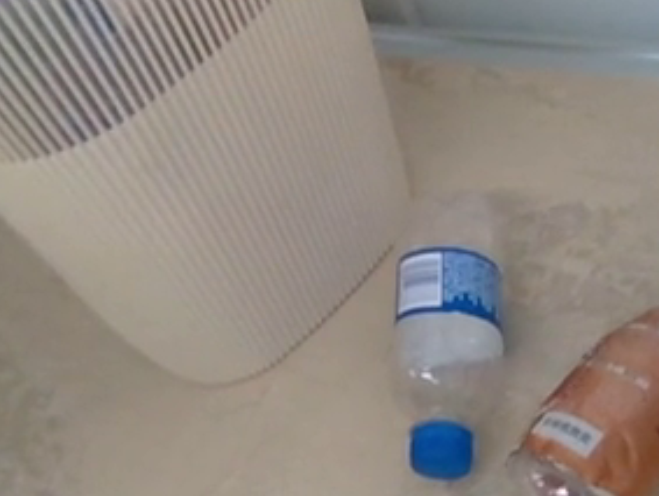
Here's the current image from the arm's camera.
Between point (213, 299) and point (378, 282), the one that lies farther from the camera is point (378, 282).
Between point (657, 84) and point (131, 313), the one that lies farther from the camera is point (657, 84).
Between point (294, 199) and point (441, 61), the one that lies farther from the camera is point (441, 61).
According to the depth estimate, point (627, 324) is four hundred nineteen millimetres from the camera.
